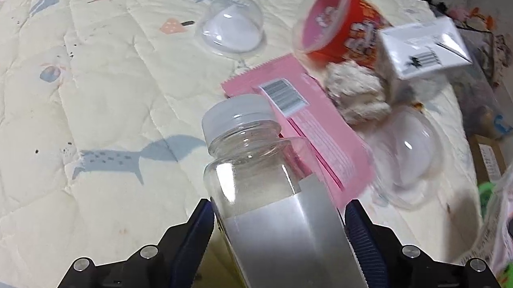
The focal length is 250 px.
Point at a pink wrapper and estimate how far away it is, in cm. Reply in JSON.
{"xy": [311, 125], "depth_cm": 16.9}
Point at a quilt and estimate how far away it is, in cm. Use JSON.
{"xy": [97, 68], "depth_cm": 16.4}
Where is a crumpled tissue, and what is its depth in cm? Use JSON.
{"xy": [355, 92], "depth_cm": 18.1}
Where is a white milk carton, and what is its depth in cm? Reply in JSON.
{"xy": [420, 52], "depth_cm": 14.6}
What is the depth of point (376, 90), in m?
0.177
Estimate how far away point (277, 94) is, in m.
0.173
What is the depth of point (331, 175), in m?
0.161
